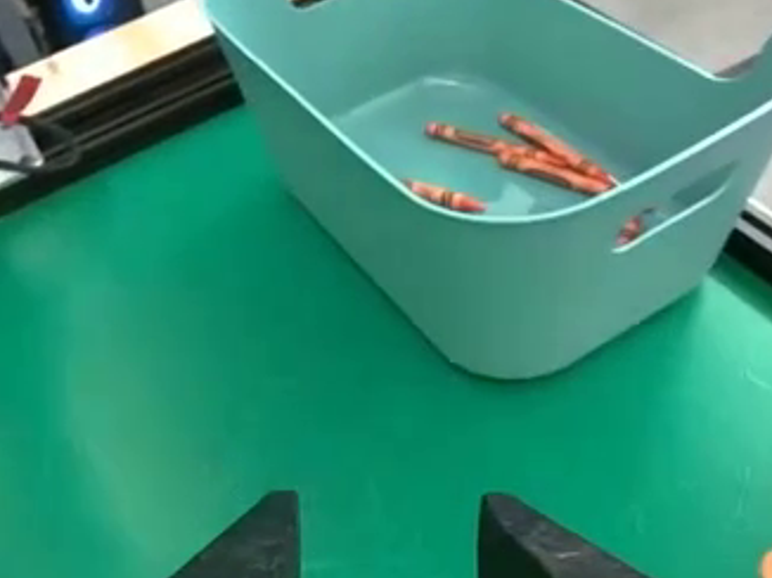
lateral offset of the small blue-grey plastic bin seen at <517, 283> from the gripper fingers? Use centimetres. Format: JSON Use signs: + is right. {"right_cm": 6.1}
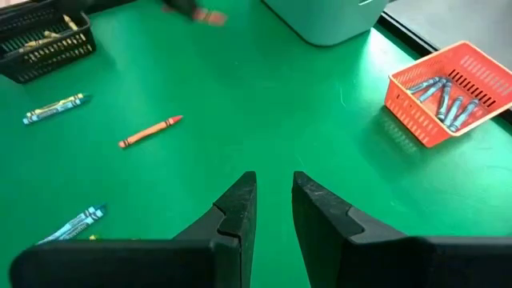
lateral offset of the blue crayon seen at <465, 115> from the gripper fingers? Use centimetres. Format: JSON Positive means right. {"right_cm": 28.8}
